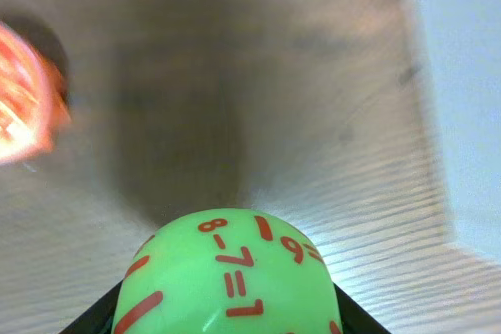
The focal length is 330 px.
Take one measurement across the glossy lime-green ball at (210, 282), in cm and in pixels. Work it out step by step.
Actual size ≈ 4.6 cm
Endpoints: (123, 282), (331, 282)
Size in pixels = 331 − 123 = 208 px
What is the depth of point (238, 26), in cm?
14.2
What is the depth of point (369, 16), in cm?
14.3
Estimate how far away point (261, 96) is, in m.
0.145
